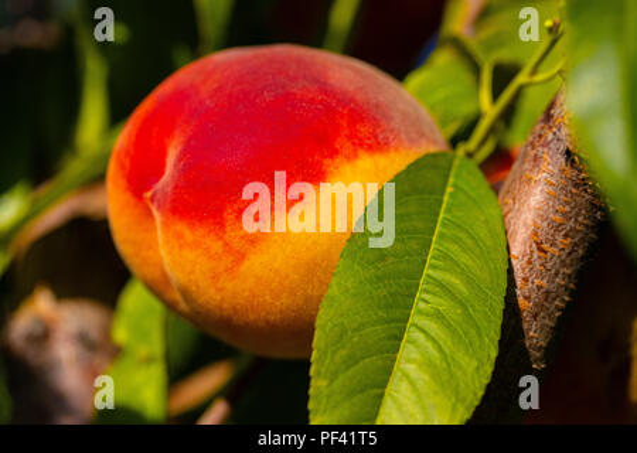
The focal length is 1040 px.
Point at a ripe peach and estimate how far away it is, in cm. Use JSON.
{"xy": [235, 153], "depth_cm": 21.6}
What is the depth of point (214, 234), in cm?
21.6
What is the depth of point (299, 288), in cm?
21.7
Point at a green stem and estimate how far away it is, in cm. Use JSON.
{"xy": [508, 96], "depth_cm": 23.8}
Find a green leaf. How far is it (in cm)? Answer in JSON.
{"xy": [415, 306], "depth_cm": 20.1}
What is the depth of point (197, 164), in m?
0.22
